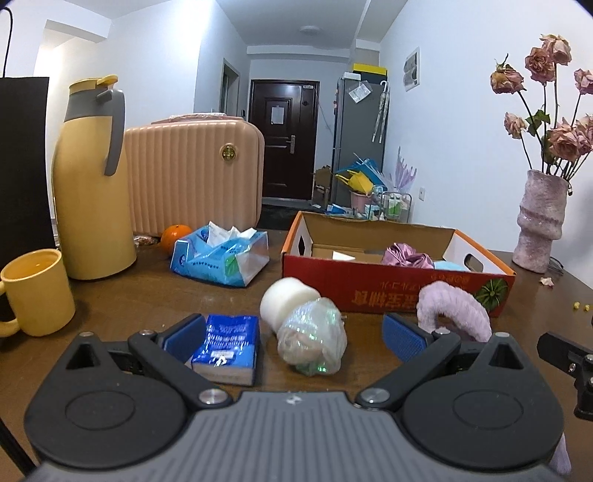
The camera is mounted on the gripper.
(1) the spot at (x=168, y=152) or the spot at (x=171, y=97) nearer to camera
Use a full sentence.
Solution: Weighing the spot at (x=168, y=152) against the spot at (x=171, y=97) for camera distance, the nearer is the spot at (x=168, y=152).
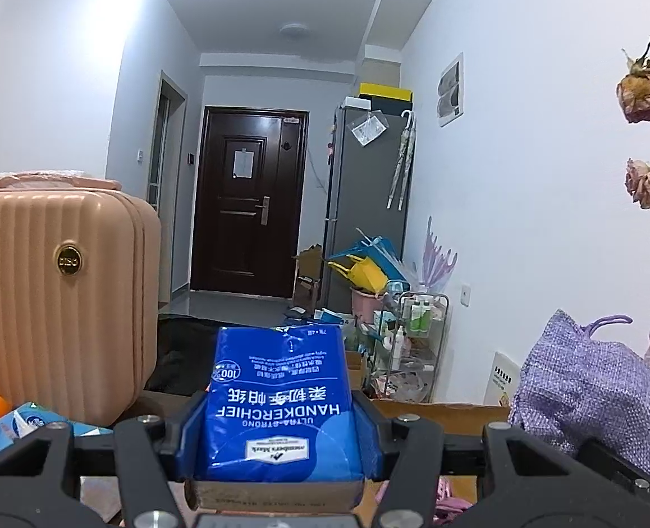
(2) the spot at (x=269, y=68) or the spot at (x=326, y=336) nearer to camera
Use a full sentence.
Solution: Weighing the spot at (x=269, y=68) against the spot at (x=326, y=336) for camera distance, the nearer is the spot at (x=326, y=336).
